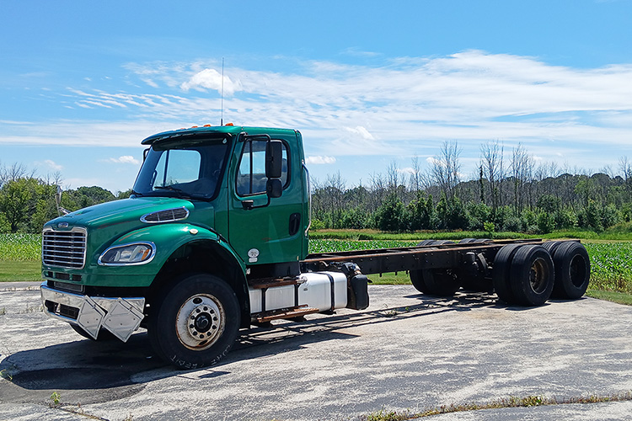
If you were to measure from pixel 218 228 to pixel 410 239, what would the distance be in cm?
4620

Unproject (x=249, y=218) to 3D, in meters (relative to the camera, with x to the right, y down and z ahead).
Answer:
(-0.90, 0.11, 8.14)

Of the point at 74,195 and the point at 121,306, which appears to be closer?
the point at 121,306

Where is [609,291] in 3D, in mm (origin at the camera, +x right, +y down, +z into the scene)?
(7523, 2083, 15250)

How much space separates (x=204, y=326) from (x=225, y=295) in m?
0.48

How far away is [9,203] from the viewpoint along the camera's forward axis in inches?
2913

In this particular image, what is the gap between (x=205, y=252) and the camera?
26.0 ft

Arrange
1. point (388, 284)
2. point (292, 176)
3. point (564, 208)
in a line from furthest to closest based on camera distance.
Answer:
point (564, 208) → point (388, 284) → point (292, 176)

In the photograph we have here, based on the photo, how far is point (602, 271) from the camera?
19328mm

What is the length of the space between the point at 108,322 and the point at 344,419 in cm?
318

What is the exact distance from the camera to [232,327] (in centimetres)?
763

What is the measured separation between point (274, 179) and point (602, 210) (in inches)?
2658

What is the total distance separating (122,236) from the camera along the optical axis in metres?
7.07

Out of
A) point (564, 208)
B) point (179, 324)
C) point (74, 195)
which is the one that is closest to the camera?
point (179, 324)

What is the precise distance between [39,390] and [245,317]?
8.92ft

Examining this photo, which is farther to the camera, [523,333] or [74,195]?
[74,195]

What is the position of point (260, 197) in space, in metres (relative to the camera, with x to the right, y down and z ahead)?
(-0.76, -0.18, 8.24)

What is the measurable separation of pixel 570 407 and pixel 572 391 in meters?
0.56

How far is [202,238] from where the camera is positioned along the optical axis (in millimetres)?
7461

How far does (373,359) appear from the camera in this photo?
297 inches

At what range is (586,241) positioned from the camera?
167 ft

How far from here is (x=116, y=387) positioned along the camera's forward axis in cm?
660

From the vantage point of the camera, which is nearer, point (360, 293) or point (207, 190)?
point (207, 190)
